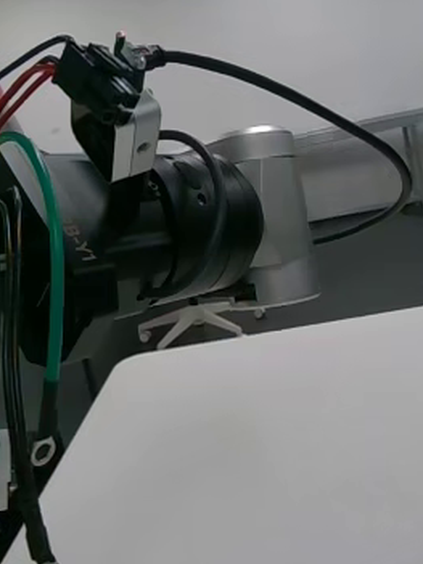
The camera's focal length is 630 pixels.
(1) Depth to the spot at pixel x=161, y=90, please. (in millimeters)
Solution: It's roughly 4662 mm from the lens.
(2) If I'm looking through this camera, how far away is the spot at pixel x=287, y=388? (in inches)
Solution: 38.4 in from the camera.
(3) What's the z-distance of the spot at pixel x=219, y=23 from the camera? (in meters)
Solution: 4.547 m or so.
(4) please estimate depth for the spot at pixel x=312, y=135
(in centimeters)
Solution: It's about 461.7 cm away.
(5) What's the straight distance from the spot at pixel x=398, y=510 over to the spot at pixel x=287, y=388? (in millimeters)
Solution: Best guess: 329 mm.
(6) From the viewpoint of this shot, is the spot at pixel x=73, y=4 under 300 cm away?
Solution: No.
